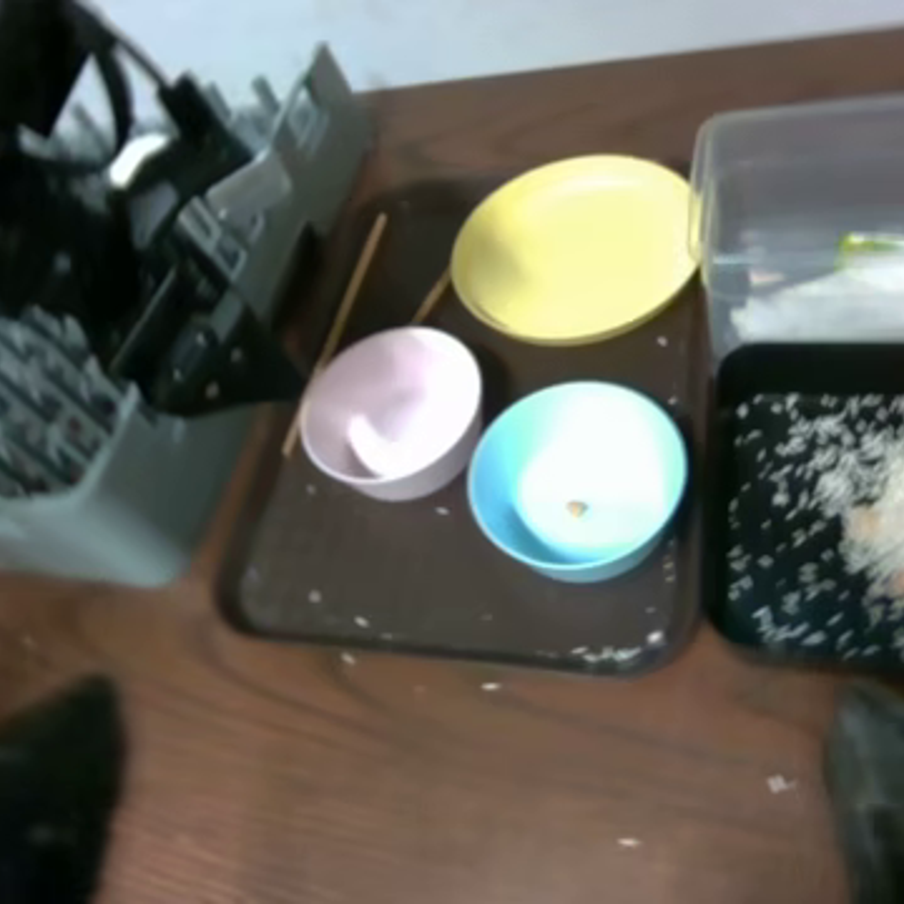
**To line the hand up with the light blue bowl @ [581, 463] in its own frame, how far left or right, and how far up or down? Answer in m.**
Move the gripper 0.068 meters to the right and 0.141 meters down.

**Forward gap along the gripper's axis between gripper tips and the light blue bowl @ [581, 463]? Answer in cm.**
37.3 centimeters in the pointing direction.

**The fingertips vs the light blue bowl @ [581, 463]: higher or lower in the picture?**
In the picture, the fingertips appear lower than the light blue bowl @ [581, 463].

